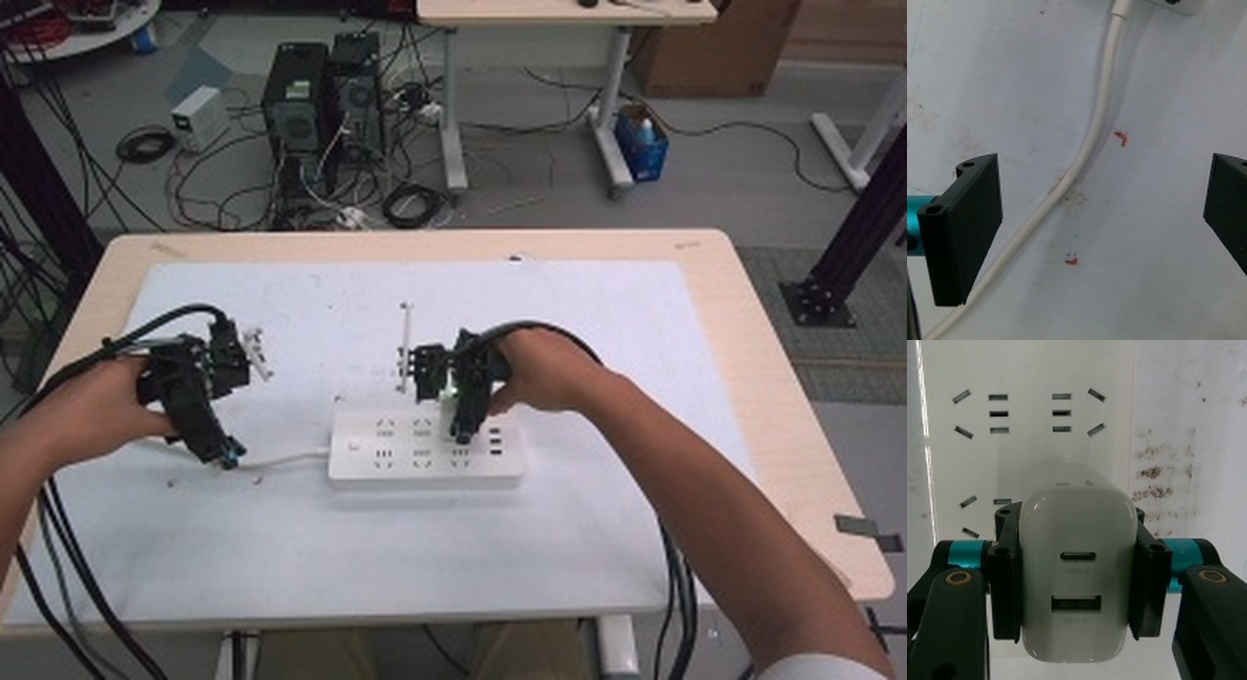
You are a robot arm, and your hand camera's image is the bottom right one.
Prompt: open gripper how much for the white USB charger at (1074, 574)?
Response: Around 28mm

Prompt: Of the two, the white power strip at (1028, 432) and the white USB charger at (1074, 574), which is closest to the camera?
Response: The white USB charger

